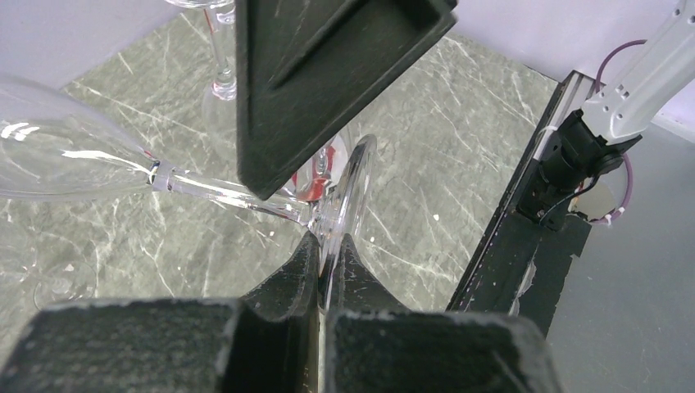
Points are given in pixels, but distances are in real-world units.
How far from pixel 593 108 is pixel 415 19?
461mm

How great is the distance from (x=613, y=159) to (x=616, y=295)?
0.652ft

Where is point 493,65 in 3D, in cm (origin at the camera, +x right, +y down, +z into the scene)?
(30.1, -27.1, 71.8)

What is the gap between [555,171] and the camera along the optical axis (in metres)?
0.541

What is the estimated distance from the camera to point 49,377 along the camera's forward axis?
3.0 centimetres

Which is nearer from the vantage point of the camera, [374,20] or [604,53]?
[374,20]

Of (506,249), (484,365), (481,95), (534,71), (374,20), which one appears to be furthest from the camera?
(534,71)

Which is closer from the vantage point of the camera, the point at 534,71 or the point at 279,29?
the point at 279,29

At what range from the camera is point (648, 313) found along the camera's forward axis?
1.623ft

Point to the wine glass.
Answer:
[165, 175]

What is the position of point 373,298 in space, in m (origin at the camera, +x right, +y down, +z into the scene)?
(0.006, 0.023, 0.081)

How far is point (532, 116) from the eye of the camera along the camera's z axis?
0.659 m

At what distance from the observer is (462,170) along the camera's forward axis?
584 mm

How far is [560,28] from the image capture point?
2.245 ft

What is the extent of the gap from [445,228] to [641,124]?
0.268 meters

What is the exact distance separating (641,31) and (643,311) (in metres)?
0.480

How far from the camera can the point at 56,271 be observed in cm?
44.7

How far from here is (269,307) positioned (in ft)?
0.244
